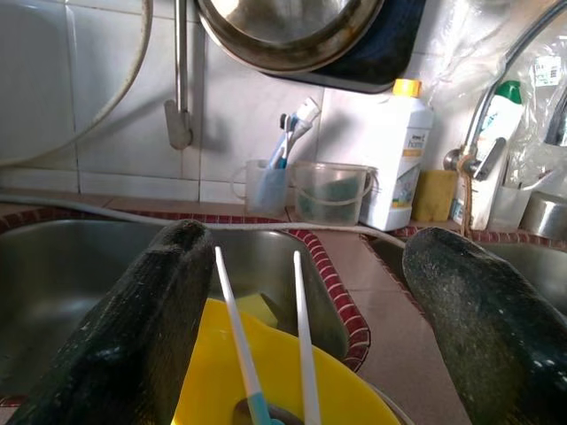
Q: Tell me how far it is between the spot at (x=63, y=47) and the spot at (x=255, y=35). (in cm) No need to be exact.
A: 28 cm
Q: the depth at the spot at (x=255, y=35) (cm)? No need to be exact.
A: 48 cm
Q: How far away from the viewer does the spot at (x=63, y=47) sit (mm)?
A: 513 mm
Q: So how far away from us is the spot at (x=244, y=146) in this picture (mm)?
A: 593 mm
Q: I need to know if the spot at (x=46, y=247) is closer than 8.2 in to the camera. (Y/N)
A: N
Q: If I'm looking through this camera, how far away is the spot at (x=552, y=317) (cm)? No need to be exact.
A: 6 cm
